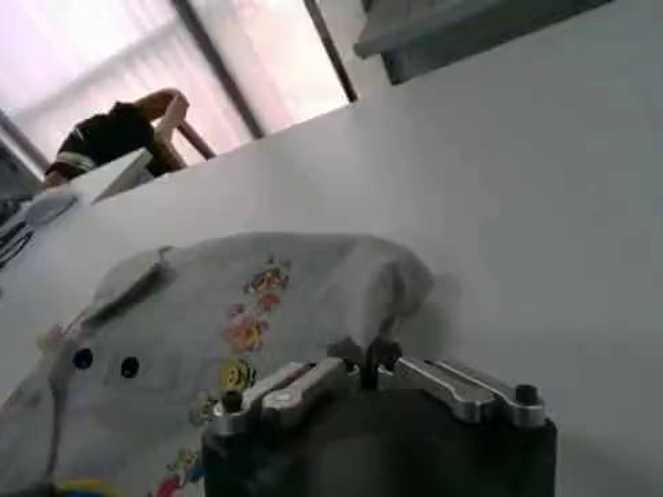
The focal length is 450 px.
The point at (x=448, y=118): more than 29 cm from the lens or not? yes
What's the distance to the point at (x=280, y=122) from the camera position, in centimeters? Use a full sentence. Seen from the camera, the point at (x=280, y=122) lies at a depth of 189.8 cm.
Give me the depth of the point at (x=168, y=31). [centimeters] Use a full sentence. From where the picture was taken, the point at (x=168, y=31) is about 178.4 cm away.
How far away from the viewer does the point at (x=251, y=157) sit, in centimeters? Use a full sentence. In camera coordinates, the point at (x=251, y=157) has a depth of 56.6 cm.
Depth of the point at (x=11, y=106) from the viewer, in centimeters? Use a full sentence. Seen from the camera, the point at (x=11, y=106) lies at a depth of 221.6 cm.
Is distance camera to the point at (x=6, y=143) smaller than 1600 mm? no
